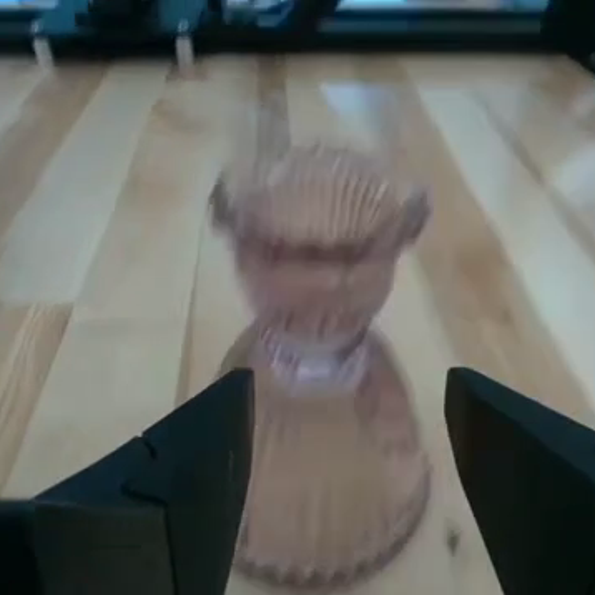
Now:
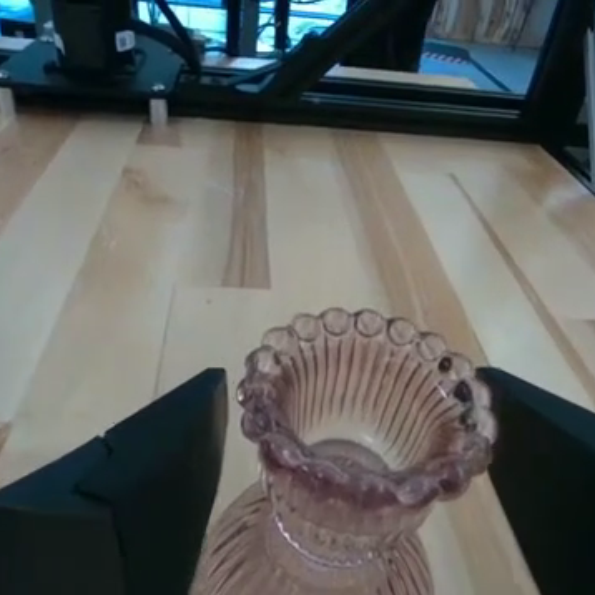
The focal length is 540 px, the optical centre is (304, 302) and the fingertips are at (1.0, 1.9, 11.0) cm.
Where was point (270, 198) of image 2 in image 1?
[293, 119]
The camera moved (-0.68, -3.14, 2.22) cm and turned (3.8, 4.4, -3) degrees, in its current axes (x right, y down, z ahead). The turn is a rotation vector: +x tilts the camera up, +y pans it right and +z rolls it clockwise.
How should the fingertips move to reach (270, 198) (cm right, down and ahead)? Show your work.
In image 1: (293, 119)
Lens distortion: small
Without the rotation = (293, 119) rotated by (-3.8, -4.4, 3) degrees = (261, 156)
Parallax in y = 156 - 198 = -42 px
Pixels from centre = 156 - 302 = -146 px
Depth = (focal length · move down - pixels from centre · move ahead) / parallax = (540 · (-3.14) - (-146) · 2.22) / (-42) = (-1695.6 - (-324.12)) / (-42) = -1371.48 / (-42) = 32.7 cm
Right of the camera = (x - centre x) · depth / focal length = (270 - 304) · 32.7 / 540 = -2.1 cm
Down from the camera = (y - centre y) · depth / focal length = (198 - 302) · 32.7 / 540 = -6.3 cm
Offset = (right, down, depth) - fingertips = (-2.1, -6.3, 32.7) - (1.0, 1.9, 11.0) = (-3.1, -8.2, 21.7) cm
Between the fingers? no
